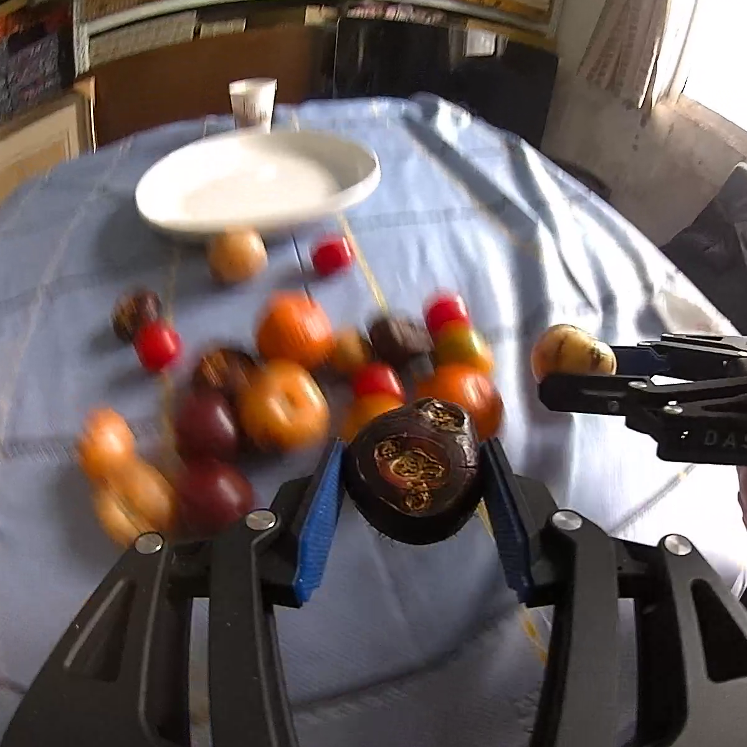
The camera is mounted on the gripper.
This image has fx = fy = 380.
Planning a pinch grasp on the dark brown fruit @ (412, 481): how wide is it?
a. 0.5 centimetres
b. 1.0 centimetres
c. 2.1 centimetres
d. 4.2 centimetres
Answer: d.
Compute the norm of the vector from the white plate @ (263, 180) to the dark brown fruit @ (412, 481).
a. 39.0 centimetres
b. 22.9 centimetres
Answer: a.
